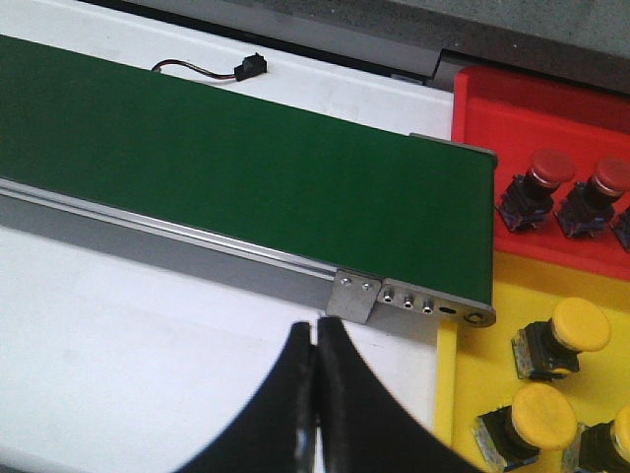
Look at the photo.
Swinging the camera to the left, is the yellow button at [543, 416] lost from view later or earlier than the middle of the current shot?
[a] later
[b] earlier
b
Do you agree or disagree: the gripper isn't to the left of the yellow button at [543, 416] in the wrist camera image.
[a] disagree
[b] agree
a
